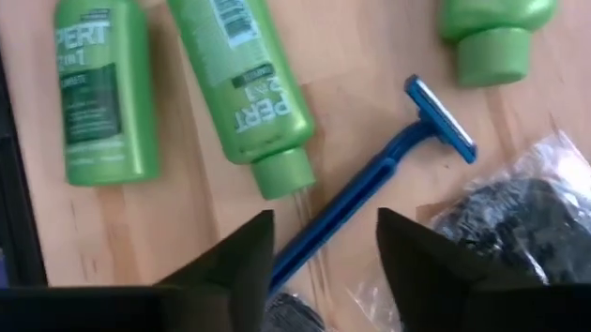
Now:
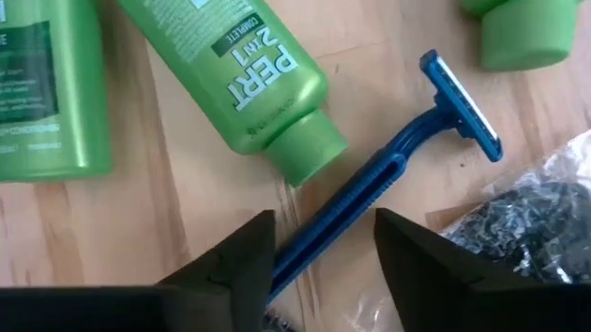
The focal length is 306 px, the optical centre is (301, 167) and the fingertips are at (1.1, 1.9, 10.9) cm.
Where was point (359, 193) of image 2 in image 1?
[358, 191]
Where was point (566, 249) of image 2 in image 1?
[532, 235]
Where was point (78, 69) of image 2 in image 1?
[133, 98]
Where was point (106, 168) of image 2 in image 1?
[155, 173]
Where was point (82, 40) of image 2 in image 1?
[135, 75]
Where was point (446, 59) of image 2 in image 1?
[426, 81]
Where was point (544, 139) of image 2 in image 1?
[516, 142]
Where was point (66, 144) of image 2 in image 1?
[127, 156]
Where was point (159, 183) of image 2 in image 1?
[195, 184]
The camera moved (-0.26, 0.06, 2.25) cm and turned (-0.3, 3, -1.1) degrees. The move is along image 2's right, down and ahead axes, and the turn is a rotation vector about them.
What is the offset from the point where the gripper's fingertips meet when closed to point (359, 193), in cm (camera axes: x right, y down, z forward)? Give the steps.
In image 1: (358, 191)
Lens distortion: small
Corrected for the turn = (358, 191) rotated by (0.3, -3, 1.1) degrees = (341, 190)
Parallax in x = 341 - 359 = -18 px
Pixels from centre = 341 - 301 = 40 px
Depth = (focal length · move right - pixels from centre · move ahead) / parallax = (306 · (-0.26) - 40 · 2.25) / (-18) = (-79.56 - 90) / (-18) = -169.56 / (-18) = 9.4 cm
Right of the camera = (x - centre x) · depth / focal length = (359 - 301) · 9.4 / 306 = 1.8 cm
Down from the camera = (y - centre y) · depth / focal length = (193 - 167) · 9.4 / 306 = 0.8 cm
Offset = (right, down, depth) - fingertips = (1.8, 0.8, 9.4) - (1.1, 1.9, 10.9) = (0.7, -1.1, -1.5) cm
Between the fingers? maybe
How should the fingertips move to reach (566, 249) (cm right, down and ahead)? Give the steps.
In image 1: (532, 235)
Lens distortion: small
Corrected for the turn = (532, 235) rotated by (0.3, -3, 1.1) degrees = (506, 235)
Parallax in x = 506 - 566 = -60 px
Pixels from centre = 506 - 301 = 205 px
Depth = (focal length · move right - pixels from centre · move ahead) / parallax = (306 · (-0.26) - 205 · 2.25) / (-60) = (-79.56 - 461.25) / (-60) = -540.81 / (-60) = 9.0 cm
Right of the camera = (x - centre x) · depth / focal length = (566 - 301) · 9.0 / 306 = 7.8 cm
Down from the camera = (y - centre y) · depth / focal length = (249 - 167) · 9.0 / 306 = 2.4 cm
Offset = (right, down, depth) - fingertips = (7.8, 2.4, 9.0) - (1.1, 1.9, 10.9) = (6.7, 0.5, -1.9) cm
Between the fingers? no
